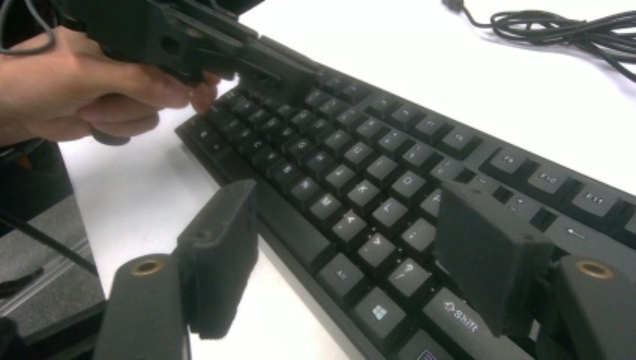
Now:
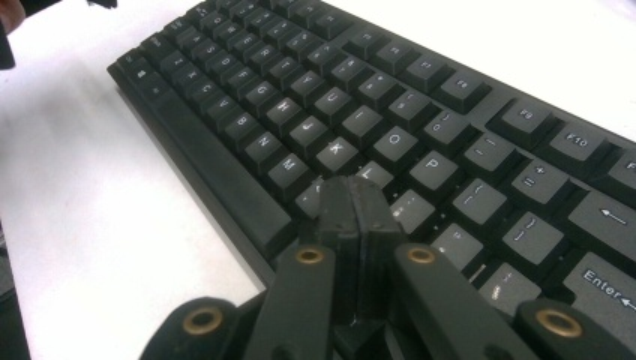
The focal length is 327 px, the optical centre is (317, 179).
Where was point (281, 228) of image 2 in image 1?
[322, 250]
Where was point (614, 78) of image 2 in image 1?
[584, 129]
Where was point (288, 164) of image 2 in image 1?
[326, 201]
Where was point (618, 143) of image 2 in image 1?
[580, 179]
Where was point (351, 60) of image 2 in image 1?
[372, 121]
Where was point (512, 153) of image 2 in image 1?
[499, 189]
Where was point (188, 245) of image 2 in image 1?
hidden
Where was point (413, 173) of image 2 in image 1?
[422, 206]
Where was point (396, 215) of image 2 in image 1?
[411, 237]
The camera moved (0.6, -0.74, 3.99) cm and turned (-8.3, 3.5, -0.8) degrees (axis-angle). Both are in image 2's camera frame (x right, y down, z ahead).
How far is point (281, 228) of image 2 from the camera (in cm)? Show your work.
Match in image 1: (322, 250)
Lens distortion: small
With the camera's turn undone = (322, 250) rotated by (8.3, -3.5, 0.8) degrees = (301, 202)
Shift in y = 202 - 228 = -26 px
Pixels from centre = 202 - 179 = 23 px
Depth = (focal length * move down - pixels from centre * move ahead) / shift = (327 * (-0.74) - 23 * 3.99) / (-26) = (-241.98 - 91.77) / (-26) = -333.75 / (-26) = 12.8 cm
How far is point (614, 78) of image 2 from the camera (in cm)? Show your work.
Match in image 1: (584, 129)
Lens distortion: small
With the camera's turn undone = (584, 129) rotated by (8.3, -3.5, 0.8) degrees = (561, 86)
Shift in x = 561 - 614 = -53 px
Pixels from centre = 561 - 317 = 244 px
Depth = (focal length * move right - pixels from centre * move ahead) / shift = (327 * 0.6 - 244 * 3.99) / (-53) = (196.2 - 973.56) / (-53) = -777.36 / (-53) = 14.7 cm
